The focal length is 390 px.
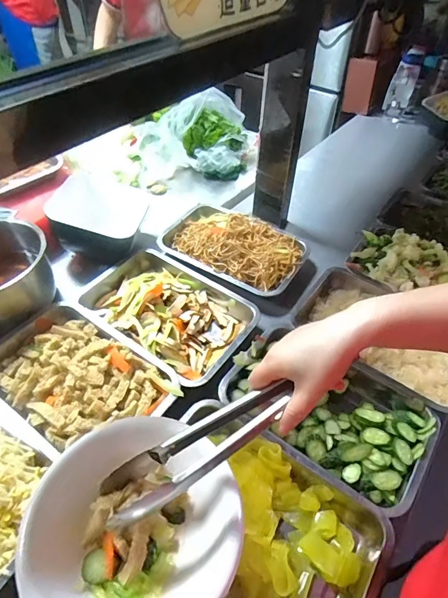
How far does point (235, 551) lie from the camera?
37.8cm

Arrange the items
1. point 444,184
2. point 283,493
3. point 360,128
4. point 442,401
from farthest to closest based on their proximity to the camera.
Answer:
point 360,128 > point 444,184 > point 442,401 > point 283,493

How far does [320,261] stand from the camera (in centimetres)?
84.8

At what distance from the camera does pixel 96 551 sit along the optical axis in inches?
15.12

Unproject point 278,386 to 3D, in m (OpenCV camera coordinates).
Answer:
(0.054, 0.087, 0.389)

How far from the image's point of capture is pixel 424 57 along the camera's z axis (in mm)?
1190

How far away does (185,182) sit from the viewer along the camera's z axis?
1.04 meters

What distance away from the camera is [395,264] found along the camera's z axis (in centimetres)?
77.5

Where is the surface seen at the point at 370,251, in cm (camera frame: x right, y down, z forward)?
(30.5, -10.0, 81.3)

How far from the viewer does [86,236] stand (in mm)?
742

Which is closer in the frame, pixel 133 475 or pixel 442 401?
pixel 133 475

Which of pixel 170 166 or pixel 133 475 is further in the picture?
pixel 170 166

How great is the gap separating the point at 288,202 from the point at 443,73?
0.80 m

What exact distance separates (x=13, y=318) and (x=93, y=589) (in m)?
0.47

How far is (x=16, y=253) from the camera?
2.440 feet

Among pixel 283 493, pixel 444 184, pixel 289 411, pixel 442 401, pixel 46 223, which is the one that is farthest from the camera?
pixel 444 184

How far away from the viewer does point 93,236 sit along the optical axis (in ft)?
2.43

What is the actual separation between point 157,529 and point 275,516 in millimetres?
178

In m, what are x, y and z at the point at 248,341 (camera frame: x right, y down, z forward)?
(0.042, 0.075, 0.681)

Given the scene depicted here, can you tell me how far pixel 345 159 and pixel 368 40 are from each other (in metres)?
0.33

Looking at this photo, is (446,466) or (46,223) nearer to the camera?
(46,223)

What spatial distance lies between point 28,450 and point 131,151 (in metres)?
0.82

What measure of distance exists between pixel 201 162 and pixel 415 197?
0.54 m
